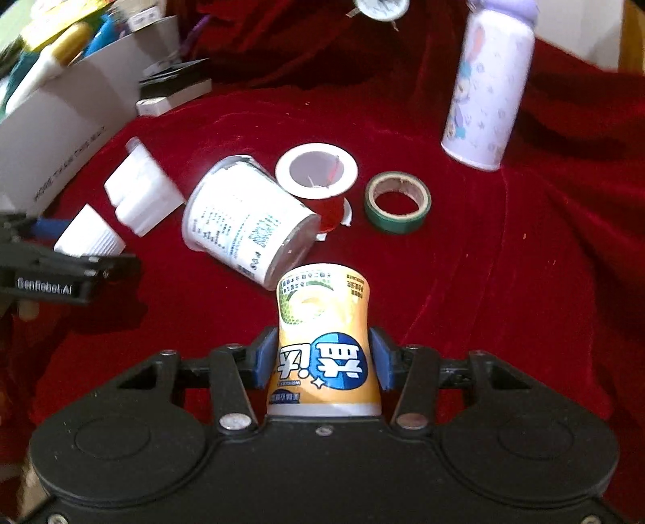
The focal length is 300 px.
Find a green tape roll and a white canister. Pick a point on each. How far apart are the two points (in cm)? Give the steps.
Green tape roll: at (390, 181), depth ≈ 23.1 cm
White canister: at (240, 217), depth ≈ 16.6 cm
Difference in the image plane ≈ 10.9 cm
Depth difference = 23.1 − 16.6 = 6.5 cm
Total distance = √(difference in the image plane² + depth difference²) = √(10.9² + 6.5²) = 12.7 cm
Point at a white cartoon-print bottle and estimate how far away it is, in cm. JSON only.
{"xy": [500, 37], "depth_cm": 17.0}
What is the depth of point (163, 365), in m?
0.08
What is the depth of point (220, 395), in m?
0.07
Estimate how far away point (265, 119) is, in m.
0.29
